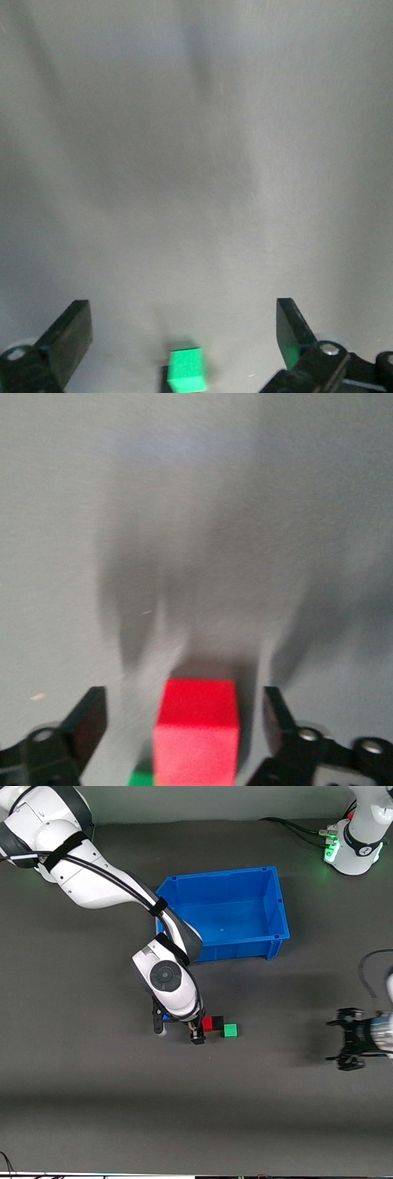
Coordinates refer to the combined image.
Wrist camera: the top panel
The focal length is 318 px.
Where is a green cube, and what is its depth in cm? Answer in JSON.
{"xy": [186, 369], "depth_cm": 37.0}
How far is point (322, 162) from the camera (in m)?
0.243
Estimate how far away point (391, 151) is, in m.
0.238
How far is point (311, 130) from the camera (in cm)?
22.8
